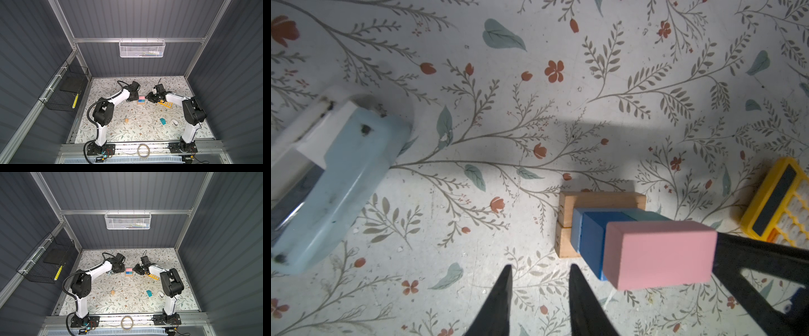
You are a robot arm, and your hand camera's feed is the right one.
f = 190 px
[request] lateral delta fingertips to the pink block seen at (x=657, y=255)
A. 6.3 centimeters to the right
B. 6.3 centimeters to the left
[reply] A.
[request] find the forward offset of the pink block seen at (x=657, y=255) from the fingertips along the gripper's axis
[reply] 0.8 centimeters
